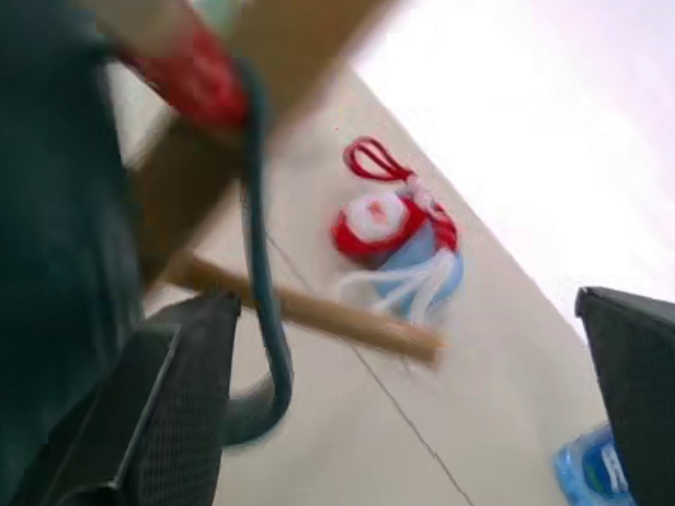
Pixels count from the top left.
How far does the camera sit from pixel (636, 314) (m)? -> 0.082m
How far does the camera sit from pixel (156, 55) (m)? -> 0.078m
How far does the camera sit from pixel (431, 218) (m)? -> 0.446m
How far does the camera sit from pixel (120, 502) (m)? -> 0.057m
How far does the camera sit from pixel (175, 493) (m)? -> 0.069m
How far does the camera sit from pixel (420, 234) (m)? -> 0.442m
